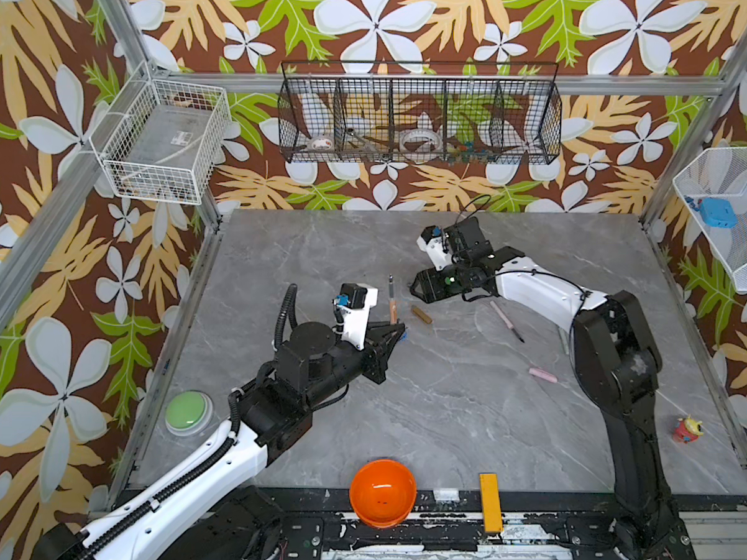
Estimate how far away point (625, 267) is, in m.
1.140
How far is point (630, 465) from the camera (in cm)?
61.8
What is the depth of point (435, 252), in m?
0.922
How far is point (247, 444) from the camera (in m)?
0.526
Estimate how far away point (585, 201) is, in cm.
123.5
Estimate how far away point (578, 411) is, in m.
0.897
